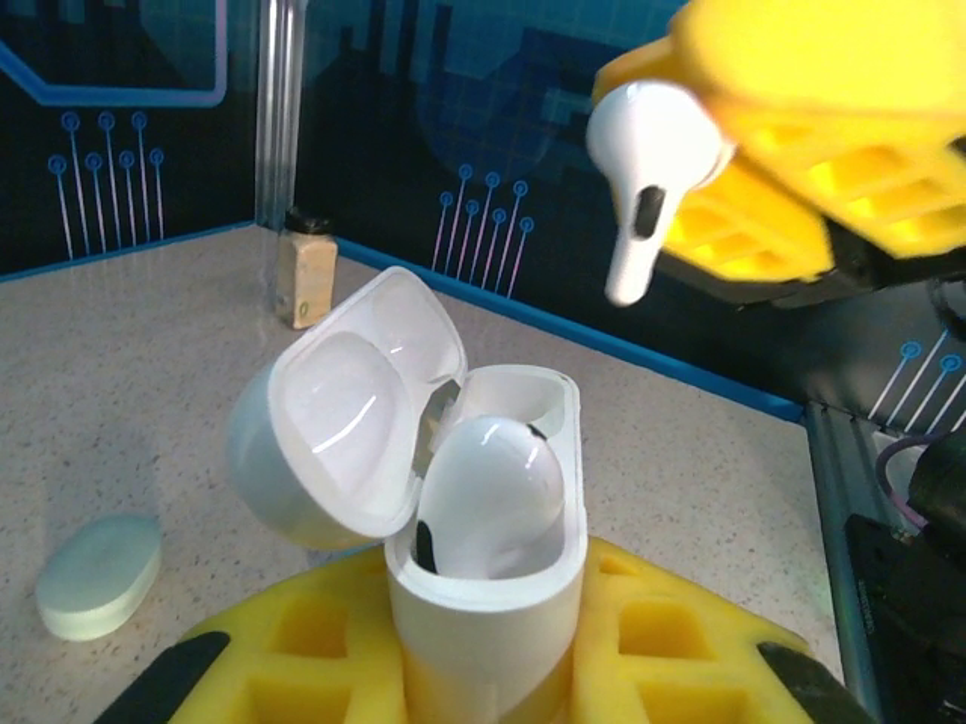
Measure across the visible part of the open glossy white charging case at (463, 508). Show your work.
Physical size ≈ 4.4 cm
Edge pixels: (312, 327), (571, 637)
Apparent size = √((571 − 312)² + (637 − 327)²) = 404 px
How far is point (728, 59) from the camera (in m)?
0.072
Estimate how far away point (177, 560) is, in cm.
30.6
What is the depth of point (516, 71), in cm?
64.8
